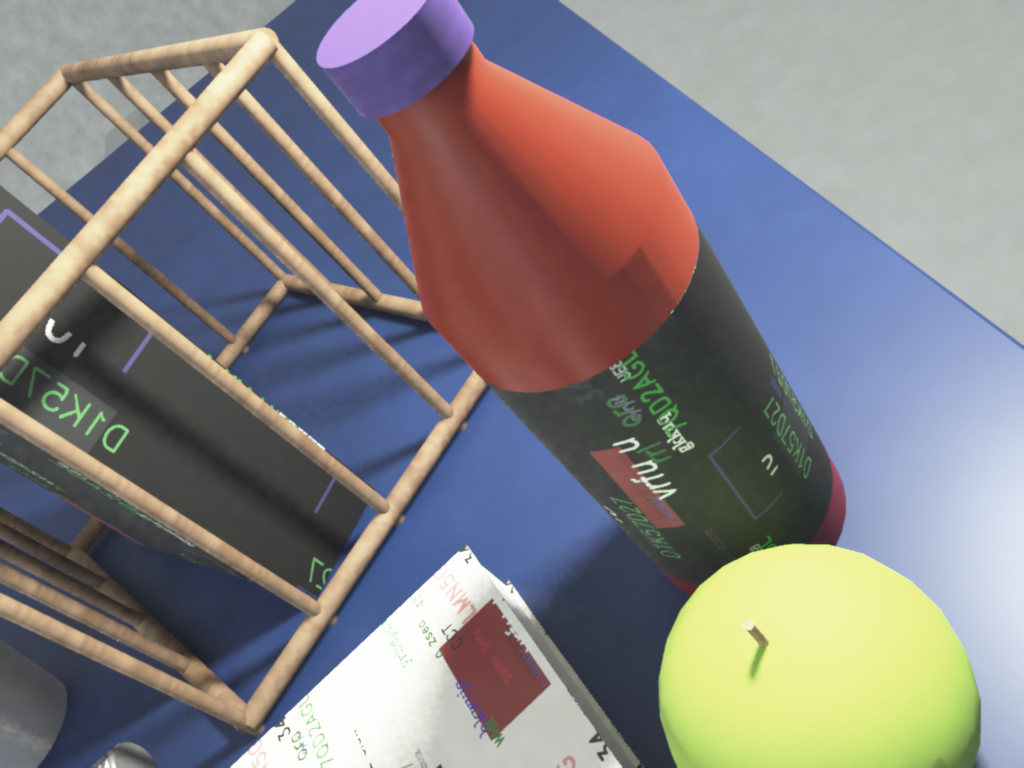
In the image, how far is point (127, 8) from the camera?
3458mm

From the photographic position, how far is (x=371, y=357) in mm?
494

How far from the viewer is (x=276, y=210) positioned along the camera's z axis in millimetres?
674

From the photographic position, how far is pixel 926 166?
164.7 centimetres

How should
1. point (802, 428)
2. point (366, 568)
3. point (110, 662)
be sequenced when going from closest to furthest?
1. point (802, 428)
2. point (110, 662)
3. point (366, 568)

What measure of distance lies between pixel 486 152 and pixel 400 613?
0.645 ft

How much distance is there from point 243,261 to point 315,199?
0.068m

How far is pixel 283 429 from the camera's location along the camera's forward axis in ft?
1.167

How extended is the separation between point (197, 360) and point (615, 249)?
0.188 metres

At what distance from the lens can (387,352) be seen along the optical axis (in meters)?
0.382

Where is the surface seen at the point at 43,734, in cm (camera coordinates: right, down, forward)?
(-22.4, 16.8, 44.0)

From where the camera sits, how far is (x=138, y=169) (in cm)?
30.2

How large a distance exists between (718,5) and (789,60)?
0.391 meters

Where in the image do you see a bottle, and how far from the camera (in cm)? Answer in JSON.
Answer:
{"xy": [586, 296], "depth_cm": 19.7}

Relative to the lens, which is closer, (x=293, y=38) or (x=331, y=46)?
(x=331, y=46)

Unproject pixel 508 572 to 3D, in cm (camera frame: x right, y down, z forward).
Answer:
(-0.1, 7.3, 35.6)

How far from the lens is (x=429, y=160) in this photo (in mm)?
191

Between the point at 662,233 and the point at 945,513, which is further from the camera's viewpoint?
the point at 945,513
